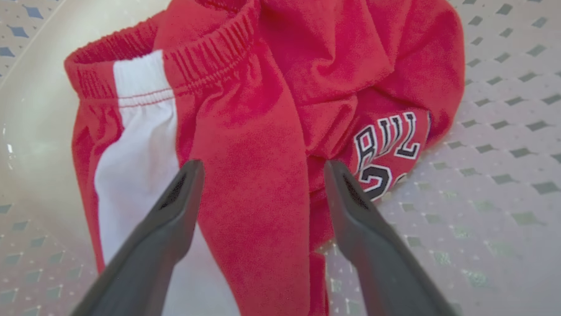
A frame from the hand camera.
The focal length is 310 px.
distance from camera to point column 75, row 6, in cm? 14 centimeters
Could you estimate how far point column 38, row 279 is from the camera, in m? 0.13 meters
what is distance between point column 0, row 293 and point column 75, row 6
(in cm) 14 centimeters
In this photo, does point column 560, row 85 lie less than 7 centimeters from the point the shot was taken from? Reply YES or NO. NO
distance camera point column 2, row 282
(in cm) 11 centimeters
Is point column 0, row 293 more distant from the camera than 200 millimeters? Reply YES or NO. NO
